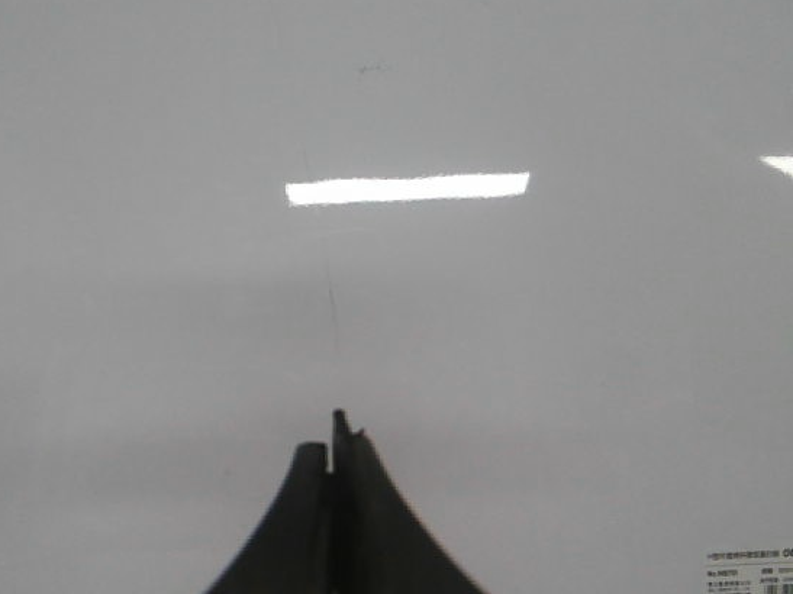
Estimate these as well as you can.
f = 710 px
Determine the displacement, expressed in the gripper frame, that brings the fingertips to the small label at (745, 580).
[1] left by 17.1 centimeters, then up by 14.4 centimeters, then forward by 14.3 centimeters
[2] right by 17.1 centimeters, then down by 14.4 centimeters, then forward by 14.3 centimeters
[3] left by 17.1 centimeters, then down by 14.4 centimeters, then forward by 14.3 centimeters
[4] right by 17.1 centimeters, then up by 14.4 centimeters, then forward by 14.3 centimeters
2
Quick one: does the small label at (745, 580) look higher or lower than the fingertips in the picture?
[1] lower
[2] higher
1
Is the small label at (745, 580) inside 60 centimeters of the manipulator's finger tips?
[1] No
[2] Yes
2
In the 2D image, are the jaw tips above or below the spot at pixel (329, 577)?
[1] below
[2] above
2
